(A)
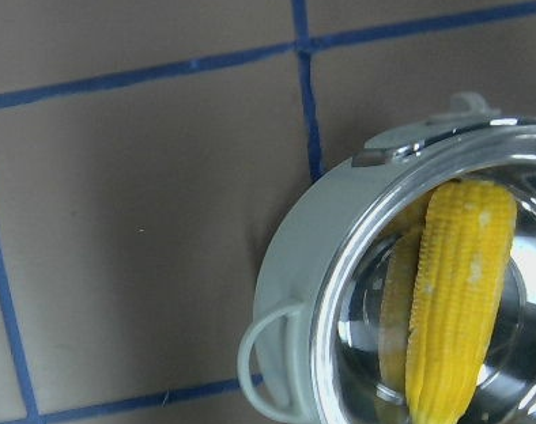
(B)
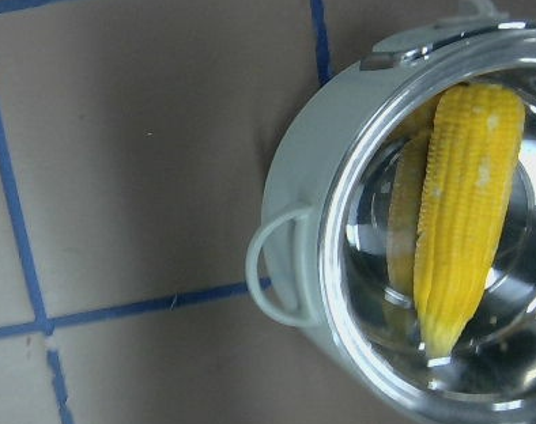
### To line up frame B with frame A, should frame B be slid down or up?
Down.

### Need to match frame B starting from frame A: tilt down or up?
Down.

